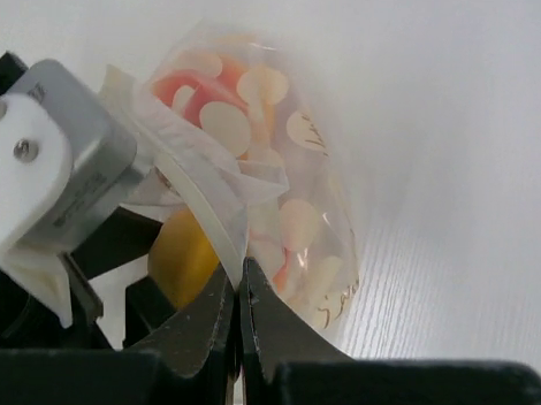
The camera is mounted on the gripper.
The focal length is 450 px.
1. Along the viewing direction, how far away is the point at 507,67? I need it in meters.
About 0.316 m
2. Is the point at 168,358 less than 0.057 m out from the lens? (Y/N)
N
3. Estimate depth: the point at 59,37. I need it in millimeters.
About 326 mm
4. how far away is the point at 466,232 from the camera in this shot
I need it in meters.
About 0.308 m
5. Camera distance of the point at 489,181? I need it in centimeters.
About 31.0 cm
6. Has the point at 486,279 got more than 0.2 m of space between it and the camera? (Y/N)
Y
